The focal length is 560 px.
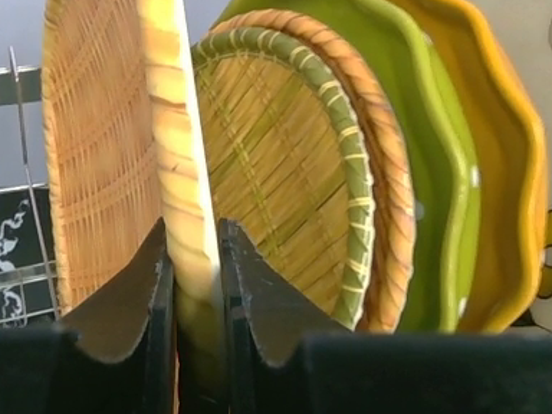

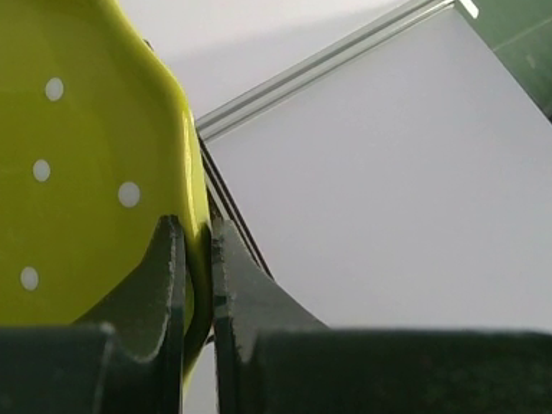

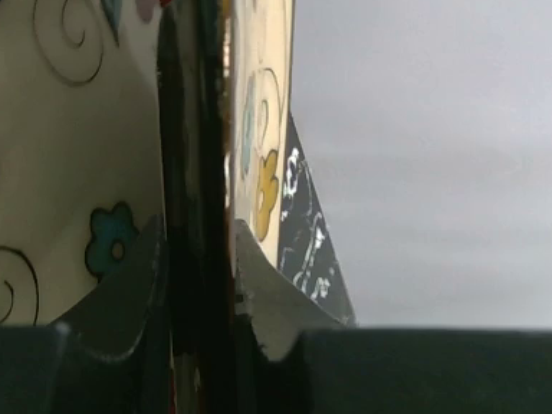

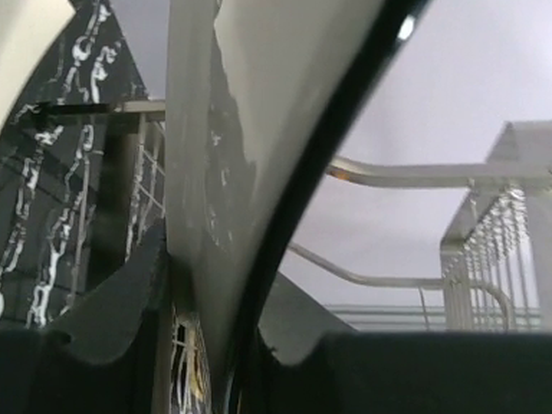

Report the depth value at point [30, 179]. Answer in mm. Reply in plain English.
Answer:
Looks like 403 mm.
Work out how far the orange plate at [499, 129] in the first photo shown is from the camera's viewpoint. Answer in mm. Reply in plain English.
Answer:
Somewhere near 192 mm.
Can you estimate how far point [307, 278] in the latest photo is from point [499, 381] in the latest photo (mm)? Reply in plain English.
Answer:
1037 mm
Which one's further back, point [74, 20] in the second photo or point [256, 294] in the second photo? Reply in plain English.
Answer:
Farther: point [74, 20] in the second photo
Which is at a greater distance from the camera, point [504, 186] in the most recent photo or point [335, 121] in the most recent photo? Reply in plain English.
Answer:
Point [504, 186] in the most recent photo is the more distant one.
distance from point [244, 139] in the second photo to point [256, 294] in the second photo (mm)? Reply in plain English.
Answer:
Looks like 774 mm.
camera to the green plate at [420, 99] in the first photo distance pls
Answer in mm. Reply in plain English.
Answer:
179 mm or so.
